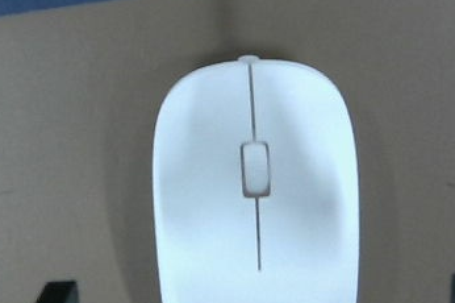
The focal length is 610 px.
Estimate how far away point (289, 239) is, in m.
0.181
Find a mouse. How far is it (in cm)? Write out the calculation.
Location: (255, 175)
Endpoints: (154, 217), (358, 217)
Span in the image = 358 - 154 = 204 px
True span ~ 6.0 cm
Depth = focal length * true span / span in the image = 610 * 6.0 / 204 = 17.9 cm
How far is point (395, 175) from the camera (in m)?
0.191
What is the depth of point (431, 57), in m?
0.178
